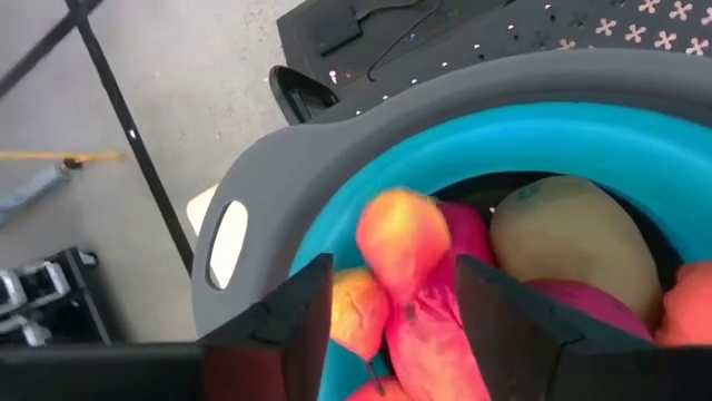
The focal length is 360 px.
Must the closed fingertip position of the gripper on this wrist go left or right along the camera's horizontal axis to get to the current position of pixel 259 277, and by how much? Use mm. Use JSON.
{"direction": "left", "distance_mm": 43}

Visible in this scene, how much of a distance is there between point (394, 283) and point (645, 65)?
93mm

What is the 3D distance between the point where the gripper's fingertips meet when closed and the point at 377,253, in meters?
0.013

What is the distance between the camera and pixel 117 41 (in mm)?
1378

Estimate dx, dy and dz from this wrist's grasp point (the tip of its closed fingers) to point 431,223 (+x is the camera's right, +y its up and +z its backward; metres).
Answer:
(0.014, 0.013, -0.013)

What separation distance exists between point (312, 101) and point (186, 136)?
3.941 feet

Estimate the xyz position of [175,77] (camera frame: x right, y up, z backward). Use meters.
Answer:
(-0.673, 0.464, -1.310)

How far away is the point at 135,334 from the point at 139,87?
104.6 cm

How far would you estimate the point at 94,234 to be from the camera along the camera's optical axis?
158.6 cm

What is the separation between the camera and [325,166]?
107mm

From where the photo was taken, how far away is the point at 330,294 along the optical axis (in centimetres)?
9.8

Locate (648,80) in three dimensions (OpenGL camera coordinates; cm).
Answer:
(6.7, 2.9, -8.3)

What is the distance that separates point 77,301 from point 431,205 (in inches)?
69.88

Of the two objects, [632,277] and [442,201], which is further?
[442,201]

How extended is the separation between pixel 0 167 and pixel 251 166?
234.3cm

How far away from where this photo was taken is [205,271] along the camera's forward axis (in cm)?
12.6

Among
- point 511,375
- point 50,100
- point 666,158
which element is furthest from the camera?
point 50,100

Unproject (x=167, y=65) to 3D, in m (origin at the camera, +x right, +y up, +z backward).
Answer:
(-0.705, 0.511, -1.315)

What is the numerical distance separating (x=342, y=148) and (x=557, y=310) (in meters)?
0.067

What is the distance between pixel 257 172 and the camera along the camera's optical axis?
0.114 m

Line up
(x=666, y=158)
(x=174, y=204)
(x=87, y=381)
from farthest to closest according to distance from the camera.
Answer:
(x=174, y=204)
(x=666, y=158)
(x=87, y=381)

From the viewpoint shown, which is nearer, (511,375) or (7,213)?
(511,375)

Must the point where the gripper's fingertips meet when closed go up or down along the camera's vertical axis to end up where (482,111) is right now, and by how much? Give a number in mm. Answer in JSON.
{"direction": "up", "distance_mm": 45}

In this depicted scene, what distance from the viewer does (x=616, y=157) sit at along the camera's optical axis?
111 mm

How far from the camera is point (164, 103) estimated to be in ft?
4.402

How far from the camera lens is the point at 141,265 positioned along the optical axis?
4.947ft

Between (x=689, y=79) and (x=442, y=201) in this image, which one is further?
(x=442, y=201)
